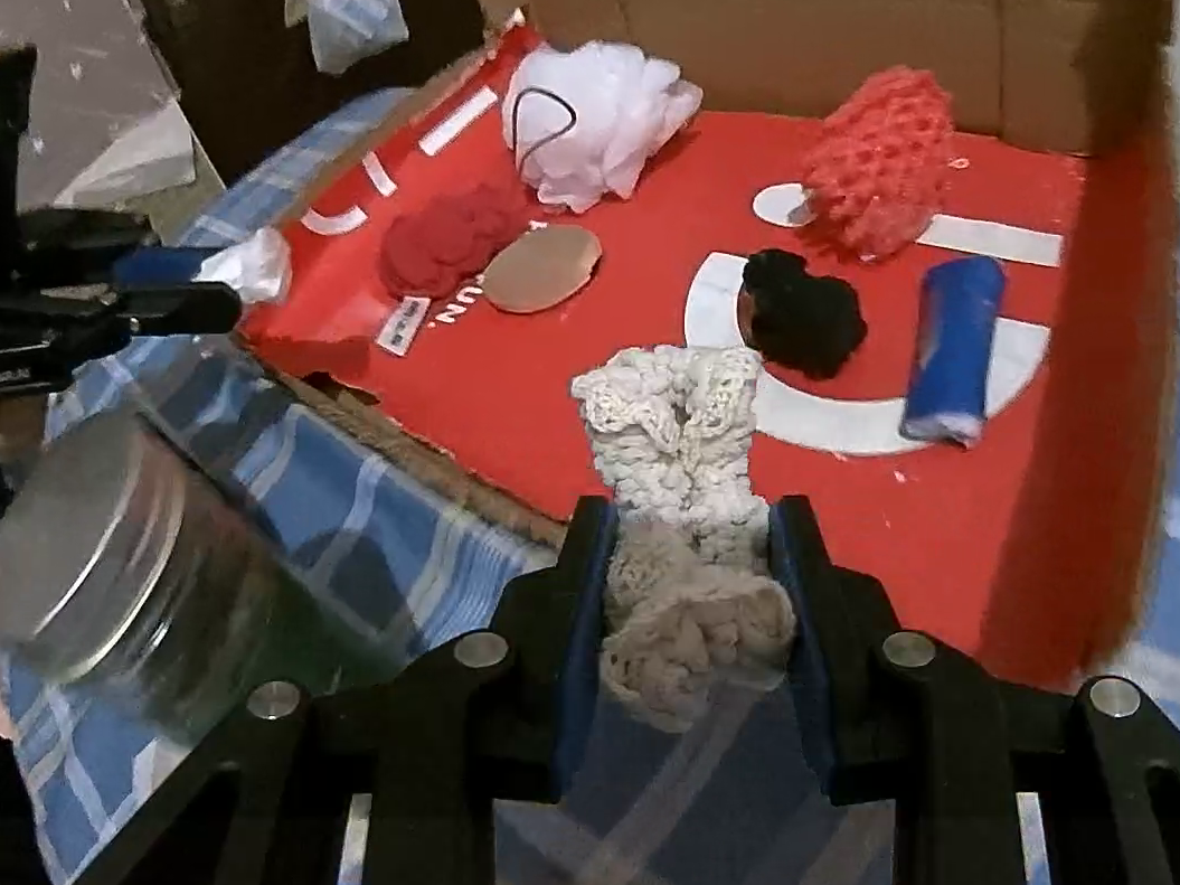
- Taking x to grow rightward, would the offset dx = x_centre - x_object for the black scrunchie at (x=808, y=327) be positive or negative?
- negative
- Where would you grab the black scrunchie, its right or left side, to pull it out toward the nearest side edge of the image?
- right
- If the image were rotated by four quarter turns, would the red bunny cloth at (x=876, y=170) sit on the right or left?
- right
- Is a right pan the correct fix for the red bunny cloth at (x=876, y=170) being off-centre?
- yes
